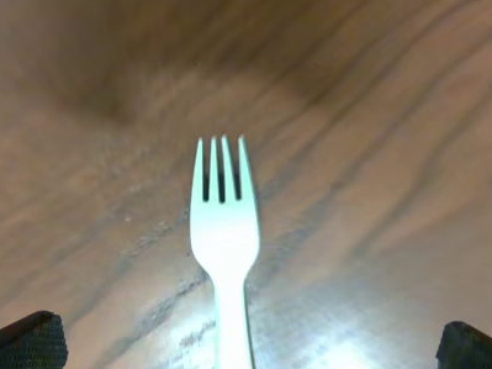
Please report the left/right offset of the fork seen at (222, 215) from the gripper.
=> Left: 0.4 inches
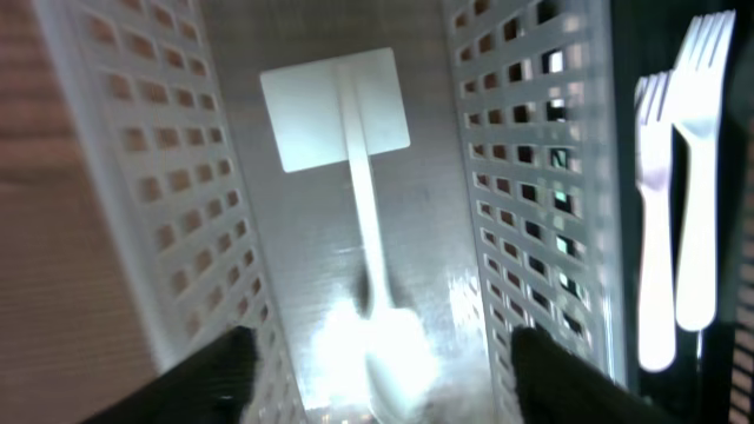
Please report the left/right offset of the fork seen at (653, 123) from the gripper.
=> Right: 5.2 inches
